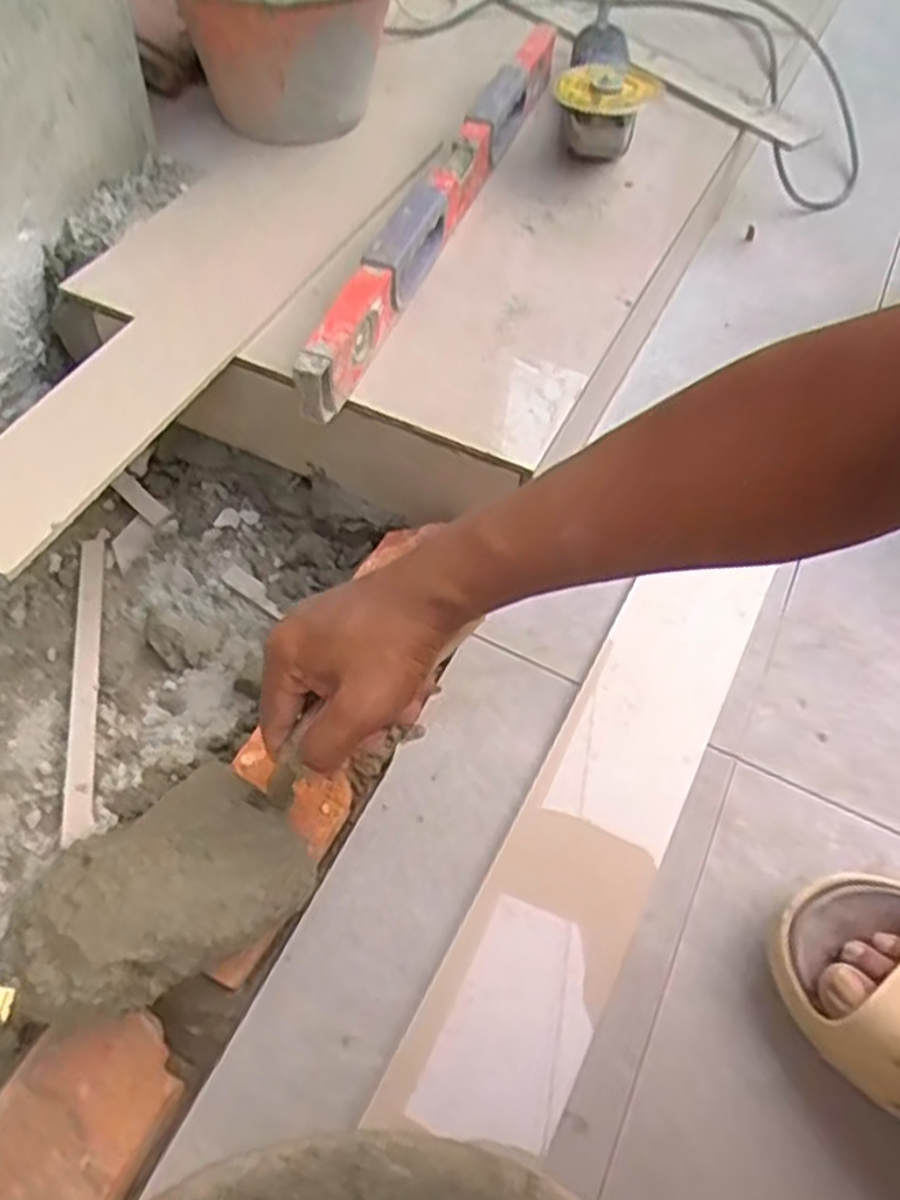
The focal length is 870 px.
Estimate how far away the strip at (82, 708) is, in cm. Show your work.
Opposite edges: (98, 535), (76, 840)
Actual span: about 23.7 cm
Span in pixels = sqrt((98 - 76)^2 + (840 - 535)^2) = 306 px
Distance = focal length * actual span / span in pixels = 870 * 23.7 / 306 = 67.4 cm
